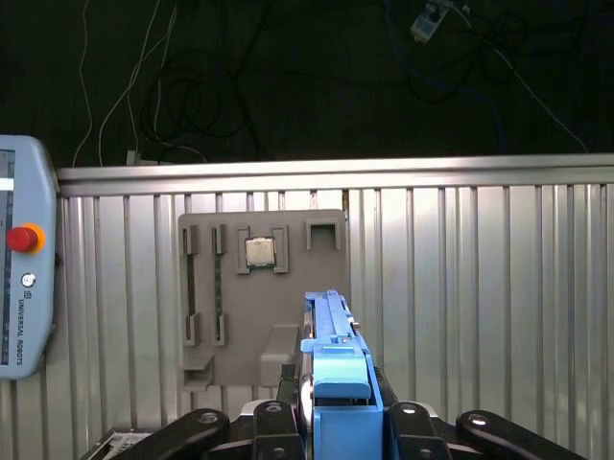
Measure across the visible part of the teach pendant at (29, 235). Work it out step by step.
Actual size ≈ 28.9 cm
Edges: (29, 136), (29, 375)
Size in pixels = 375 - 136 = 239 px
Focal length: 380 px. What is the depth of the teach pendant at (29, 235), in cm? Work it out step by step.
Depth = focal length * actual size / size in pixels = 380 * 28.9 / 239 = 45.9 cm
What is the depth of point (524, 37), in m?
1.29
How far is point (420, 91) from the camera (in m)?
1.30
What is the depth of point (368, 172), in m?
0.47
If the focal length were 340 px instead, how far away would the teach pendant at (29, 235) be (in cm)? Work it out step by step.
Depth = focal length * actual size / size in pixels = 340 * 28.9 / 239 = 41.1 cm
